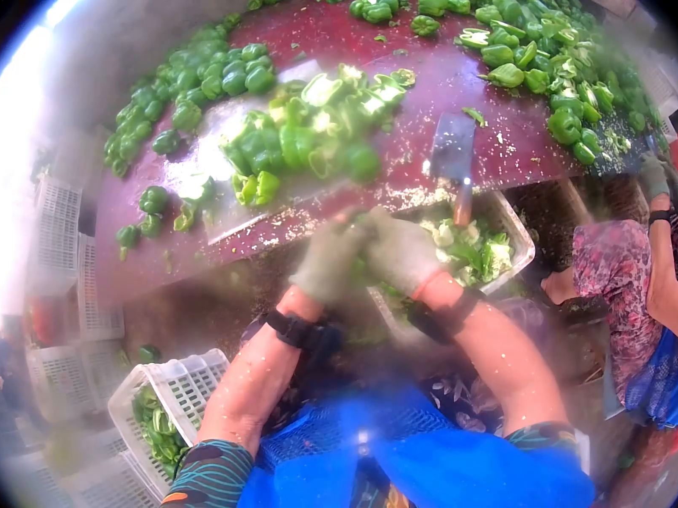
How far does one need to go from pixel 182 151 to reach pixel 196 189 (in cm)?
21.7

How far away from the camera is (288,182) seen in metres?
0.534

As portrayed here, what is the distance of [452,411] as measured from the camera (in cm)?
30.0

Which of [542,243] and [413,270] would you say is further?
[542,243]

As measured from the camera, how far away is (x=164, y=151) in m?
0.582

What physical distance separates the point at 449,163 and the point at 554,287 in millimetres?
494

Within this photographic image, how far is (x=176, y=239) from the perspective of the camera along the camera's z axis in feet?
1.865

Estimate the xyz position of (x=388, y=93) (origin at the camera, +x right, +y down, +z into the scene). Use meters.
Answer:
(0.102, -0.344, 0.474)

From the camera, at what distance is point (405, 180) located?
48.7cm

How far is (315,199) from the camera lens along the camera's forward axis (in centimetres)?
51.7

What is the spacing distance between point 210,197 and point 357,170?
34.4 cm

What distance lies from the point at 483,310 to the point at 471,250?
252mm

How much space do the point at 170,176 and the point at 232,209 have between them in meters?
0.281

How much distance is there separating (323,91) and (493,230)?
0.491 metres

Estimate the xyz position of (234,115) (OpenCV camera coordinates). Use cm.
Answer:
(-28.1, -37.9, 59.5)

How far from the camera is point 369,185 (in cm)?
49.5

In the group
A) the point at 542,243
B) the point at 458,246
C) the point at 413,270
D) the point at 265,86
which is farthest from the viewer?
the point at 542,243

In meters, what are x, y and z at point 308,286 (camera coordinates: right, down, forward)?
(-0.034, 0.036, 0.288)

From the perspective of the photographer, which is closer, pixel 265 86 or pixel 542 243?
pixel 265 86

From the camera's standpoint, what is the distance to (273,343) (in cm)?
28.3

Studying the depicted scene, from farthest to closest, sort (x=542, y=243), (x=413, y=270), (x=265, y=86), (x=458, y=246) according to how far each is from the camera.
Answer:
(x=542, y=243), (x=265, y=86), (x=458, y=246), (x=413, y=270)

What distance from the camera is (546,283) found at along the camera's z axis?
0.594 m
